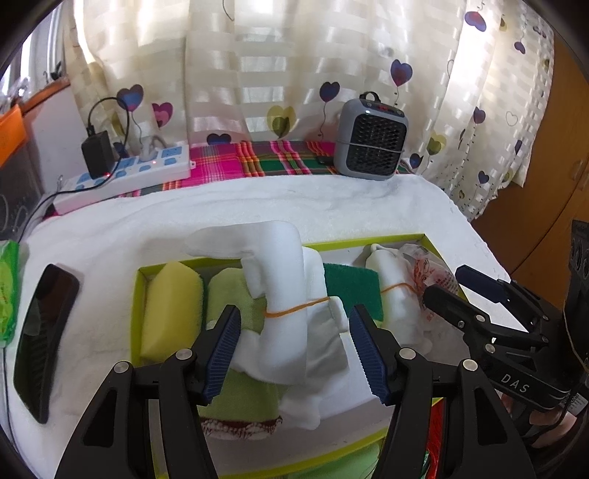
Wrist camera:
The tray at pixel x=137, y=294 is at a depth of 13.2 cm.
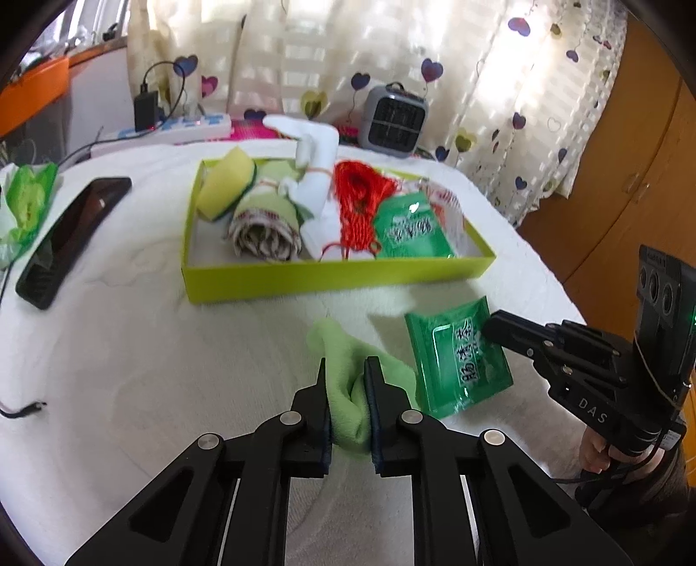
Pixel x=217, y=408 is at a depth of 12.7 cm.
